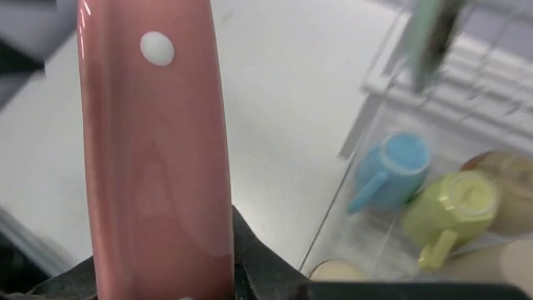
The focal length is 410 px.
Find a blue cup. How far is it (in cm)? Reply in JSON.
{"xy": [393, 168], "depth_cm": 47.8}
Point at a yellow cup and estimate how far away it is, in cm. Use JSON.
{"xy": [454, 208], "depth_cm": 44.4}
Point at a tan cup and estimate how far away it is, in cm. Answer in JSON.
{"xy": [512, 172], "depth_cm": 49.5}
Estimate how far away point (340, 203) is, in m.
0.622
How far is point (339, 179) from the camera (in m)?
0.638
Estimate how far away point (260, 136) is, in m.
0.684
